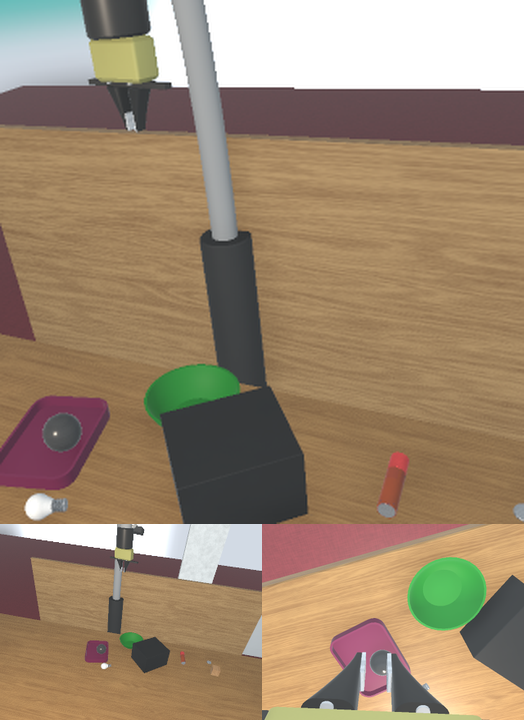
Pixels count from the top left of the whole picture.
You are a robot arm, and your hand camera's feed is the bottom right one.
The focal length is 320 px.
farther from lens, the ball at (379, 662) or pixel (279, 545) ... pixel (279, 545)
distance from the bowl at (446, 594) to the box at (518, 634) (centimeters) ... 11.0
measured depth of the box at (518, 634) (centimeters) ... 42.4
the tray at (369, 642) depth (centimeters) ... 49.9
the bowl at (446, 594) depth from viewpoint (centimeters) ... 47.0
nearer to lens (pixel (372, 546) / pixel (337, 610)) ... pixel (337, 610)
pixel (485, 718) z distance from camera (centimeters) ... 58.5
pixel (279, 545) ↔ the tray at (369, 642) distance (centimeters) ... 75.7
